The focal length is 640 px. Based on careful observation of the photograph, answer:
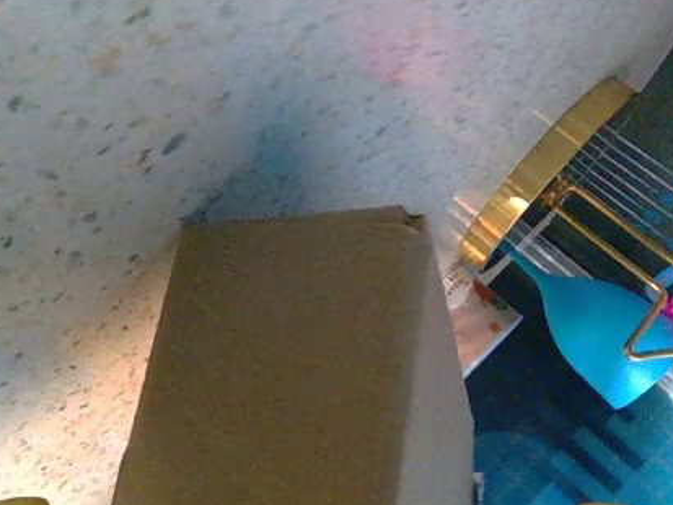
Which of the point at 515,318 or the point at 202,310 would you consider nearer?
the point at 202,310

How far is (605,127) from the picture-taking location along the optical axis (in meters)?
0.400

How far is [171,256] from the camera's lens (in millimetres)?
143

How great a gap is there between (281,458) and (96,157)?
2.50 inches

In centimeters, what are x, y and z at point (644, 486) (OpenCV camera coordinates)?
(39.4, 30.0, 80.8)

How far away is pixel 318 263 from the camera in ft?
0.422

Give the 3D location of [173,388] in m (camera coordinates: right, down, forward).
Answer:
(-0.033, 0.027, 0.123)

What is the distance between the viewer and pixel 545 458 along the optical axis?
0.824 metres

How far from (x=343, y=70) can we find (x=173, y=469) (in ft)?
0.302

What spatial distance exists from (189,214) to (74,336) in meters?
0.037

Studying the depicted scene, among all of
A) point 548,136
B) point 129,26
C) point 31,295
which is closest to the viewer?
point 129,26

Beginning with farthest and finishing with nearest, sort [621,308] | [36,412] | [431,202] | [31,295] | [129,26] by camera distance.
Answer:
[621,308] > [431,202] > [36,412] > [31,295] > [129,26]

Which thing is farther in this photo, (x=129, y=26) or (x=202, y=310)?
(x=202, y=310)

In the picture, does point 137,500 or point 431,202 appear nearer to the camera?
point 137,500

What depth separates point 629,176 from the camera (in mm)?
686

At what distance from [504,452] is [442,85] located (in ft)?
2.393

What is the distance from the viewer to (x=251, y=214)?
6.28 inches

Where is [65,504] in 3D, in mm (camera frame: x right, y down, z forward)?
(-92, 86, 205)

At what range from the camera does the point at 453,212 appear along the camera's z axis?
0.348 meters

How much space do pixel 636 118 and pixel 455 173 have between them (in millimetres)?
417

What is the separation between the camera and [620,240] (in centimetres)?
76.8

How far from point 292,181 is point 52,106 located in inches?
3.25

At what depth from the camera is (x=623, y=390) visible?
498mm
